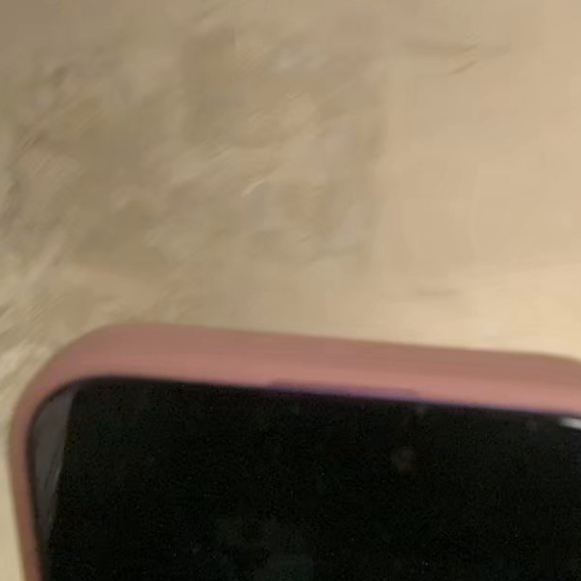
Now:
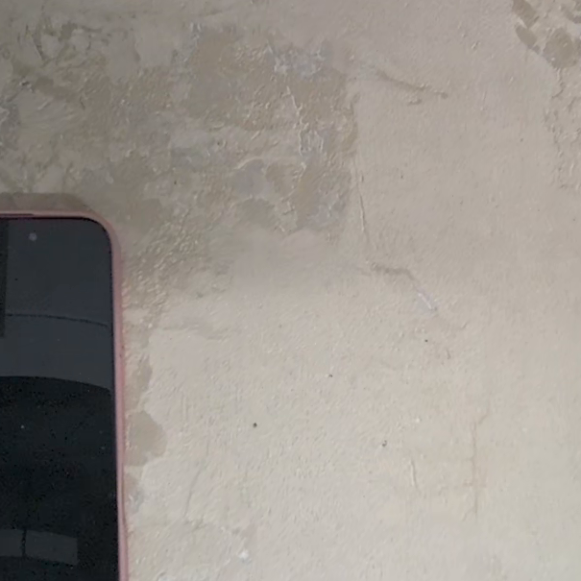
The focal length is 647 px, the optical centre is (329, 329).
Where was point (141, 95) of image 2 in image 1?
[136, 132]
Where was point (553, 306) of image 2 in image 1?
out of view
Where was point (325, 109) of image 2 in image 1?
[342, 105]
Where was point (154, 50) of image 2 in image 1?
[145, 77]
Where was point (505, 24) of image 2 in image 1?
out of view
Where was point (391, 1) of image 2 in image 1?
out of view
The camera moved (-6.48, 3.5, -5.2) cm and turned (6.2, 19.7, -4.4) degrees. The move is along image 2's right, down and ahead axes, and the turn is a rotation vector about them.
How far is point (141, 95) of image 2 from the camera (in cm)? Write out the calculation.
Match in image 1: (136, 132)
Lens distortion: small, but non-square pixels can throw off triangulation
Depth ~ 25.0 cm
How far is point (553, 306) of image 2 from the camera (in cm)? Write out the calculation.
Match in image 1: out of view, so can't triangulate
Depth ~ 28.4 cm
